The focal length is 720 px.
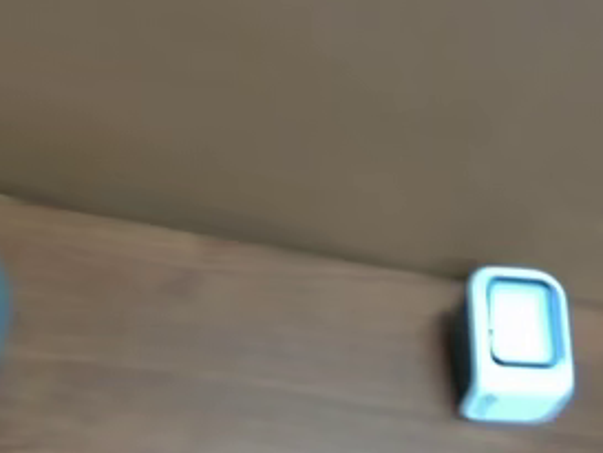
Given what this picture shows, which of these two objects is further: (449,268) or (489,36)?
(449,268)

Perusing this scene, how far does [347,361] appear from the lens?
68.8cm

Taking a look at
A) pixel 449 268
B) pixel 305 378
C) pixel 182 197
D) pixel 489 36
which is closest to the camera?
pixel 489 36

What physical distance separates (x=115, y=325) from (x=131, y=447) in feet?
0.40

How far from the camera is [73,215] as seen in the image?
2.389 feet

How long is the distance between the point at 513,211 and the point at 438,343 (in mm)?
148

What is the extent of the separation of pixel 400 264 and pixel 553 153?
20.1 cm

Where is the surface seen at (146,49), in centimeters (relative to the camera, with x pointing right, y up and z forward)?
(-13.1, 14.7, 60.6)

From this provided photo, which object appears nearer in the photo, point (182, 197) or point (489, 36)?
point (489, 36)

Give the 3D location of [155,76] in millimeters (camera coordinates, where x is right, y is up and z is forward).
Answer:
(-127, 129, 624)

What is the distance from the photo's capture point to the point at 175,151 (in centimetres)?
68.8

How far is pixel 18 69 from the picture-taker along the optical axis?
2.062 ft

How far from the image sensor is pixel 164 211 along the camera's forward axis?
75.0 centimetres

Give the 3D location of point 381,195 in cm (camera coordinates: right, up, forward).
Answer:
(7.5, 2.9, 71.1)

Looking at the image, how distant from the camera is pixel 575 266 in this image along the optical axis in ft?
2.51

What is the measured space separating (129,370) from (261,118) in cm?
25.5

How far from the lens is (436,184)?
27.38 inches

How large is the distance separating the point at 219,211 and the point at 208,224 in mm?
25

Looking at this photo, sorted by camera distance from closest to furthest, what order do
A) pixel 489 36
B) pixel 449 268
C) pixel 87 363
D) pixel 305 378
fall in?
pixel 489 36 < pixel 87 363 < pixel 305 378 < pixel 449 268

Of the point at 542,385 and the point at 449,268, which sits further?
the point at 449,268

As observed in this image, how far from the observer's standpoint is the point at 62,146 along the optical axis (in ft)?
2.28

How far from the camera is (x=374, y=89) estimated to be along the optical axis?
0.62m

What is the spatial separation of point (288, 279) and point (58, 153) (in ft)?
0.86
